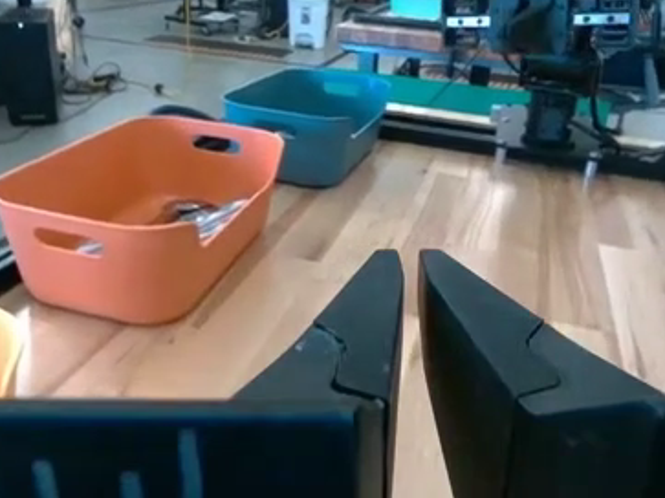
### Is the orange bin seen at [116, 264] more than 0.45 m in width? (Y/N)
N

